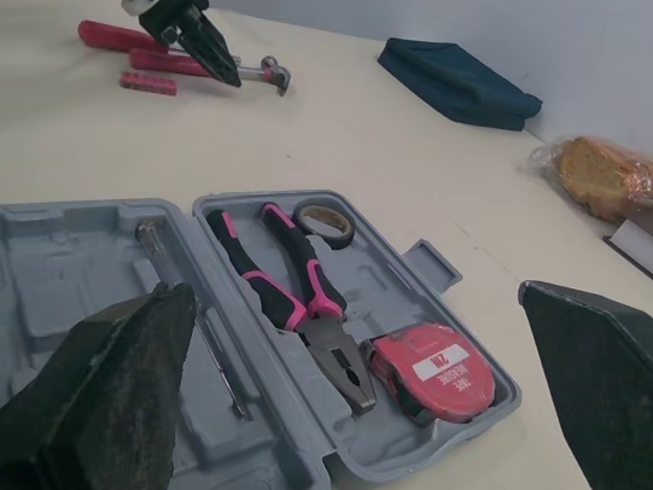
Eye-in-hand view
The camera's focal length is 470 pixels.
[request] Say the depth of the spot at <124, 101>. (Unit: millimetres)
[reply] Around 410 mm.
[request] Of the two, the spot at <260, 350> and the spot at <478, 98>, which is closest to the camera?
[reply] The spot at <260, 350>, by the look of it.
[request] How far from the camera would you say the spot at <611, 197> is (millimetres)?
[reply] Close to 543 mm.
[request] How much deeper does the spot at <290, 454> sit in the image than the spot at <126, 345> (millimetres)?
[reply] 123 mm.
[request] Need depth of the spot at <118, 369> from the camera. (Unit: millimetres)
[reply] The camera is 64 mm from the spot at <118, 369>.
[request] how far between the spot at <118, 369> and the spot at <126, 345>
(Unit: millimetres)
[reply] The distance is about 5 mm.
